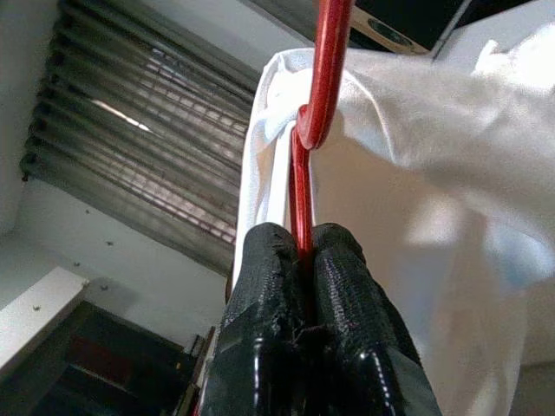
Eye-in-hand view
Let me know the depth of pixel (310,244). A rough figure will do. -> Approximately 0.08 m.
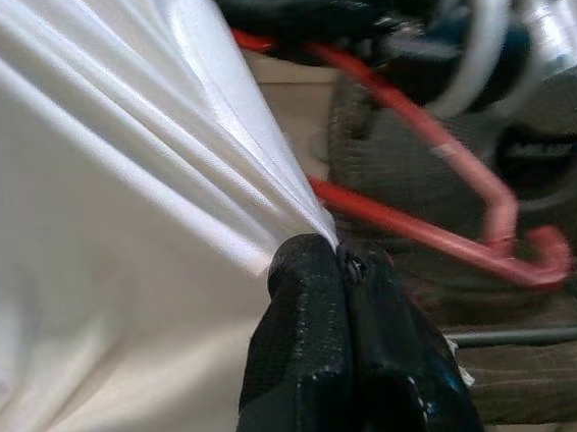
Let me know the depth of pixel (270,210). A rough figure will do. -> Approximately 0.10 m.
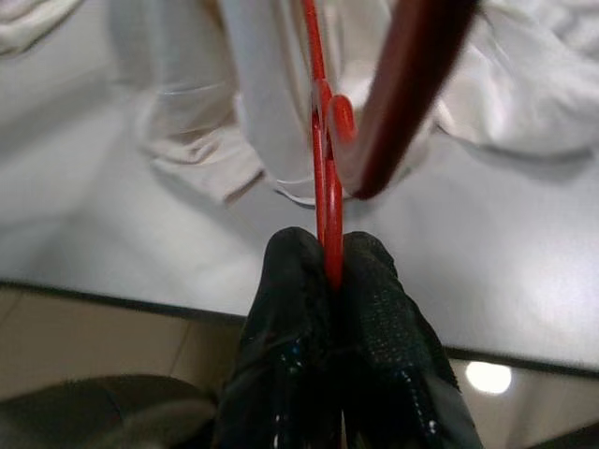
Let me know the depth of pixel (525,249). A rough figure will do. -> Approximately 0.19 m.
